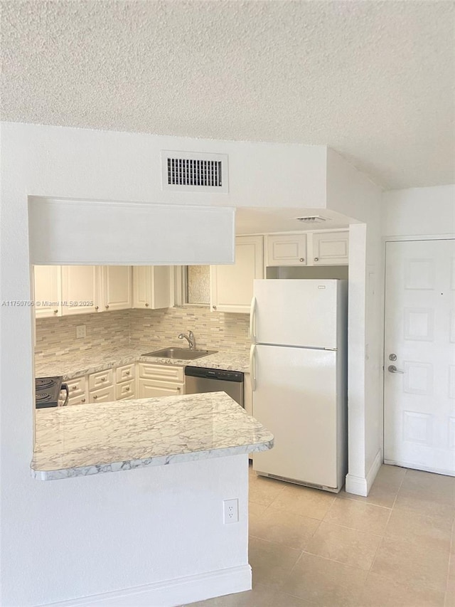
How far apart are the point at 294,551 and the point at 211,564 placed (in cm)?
62

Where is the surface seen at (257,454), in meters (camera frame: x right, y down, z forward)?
(0.24, 1.22, 3.63)

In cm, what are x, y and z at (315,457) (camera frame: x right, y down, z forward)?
(66, 117, 339)

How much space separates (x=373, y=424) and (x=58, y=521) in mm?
2538

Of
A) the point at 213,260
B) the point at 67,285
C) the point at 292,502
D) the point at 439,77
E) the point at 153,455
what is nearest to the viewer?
the point at 439,77

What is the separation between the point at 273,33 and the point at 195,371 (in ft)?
10.5

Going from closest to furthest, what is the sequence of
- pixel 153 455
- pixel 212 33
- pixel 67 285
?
pixel 212 33
pixel 153 455
pixel 67 285

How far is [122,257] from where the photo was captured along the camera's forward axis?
7.05 feet

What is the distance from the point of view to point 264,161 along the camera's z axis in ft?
7.52

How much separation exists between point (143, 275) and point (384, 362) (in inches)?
97.8

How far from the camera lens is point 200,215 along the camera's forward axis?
2.25 metres

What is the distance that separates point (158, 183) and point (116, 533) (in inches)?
66.3

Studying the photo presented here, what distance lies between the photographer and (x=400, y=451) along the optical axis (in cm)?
386

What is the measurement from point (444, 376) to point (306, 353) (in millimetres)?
1228

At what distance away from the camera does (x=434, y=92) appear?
5.53ft

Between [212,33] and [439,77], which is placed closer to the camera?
[212,33]

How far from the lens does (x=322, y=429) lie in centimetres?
336

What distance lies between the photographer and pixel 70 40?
1.29 meters

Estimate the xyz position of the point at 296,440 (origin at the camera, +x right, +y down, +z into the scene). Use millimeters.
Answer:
(530, 1059, 3461)

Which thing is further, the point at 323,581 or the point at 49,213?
the point at 323,581

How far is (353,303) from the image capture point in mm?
3291

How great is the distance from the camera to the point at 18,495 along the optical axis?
6.59ft

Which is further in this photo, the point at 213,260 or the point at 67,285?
the point at 67,285
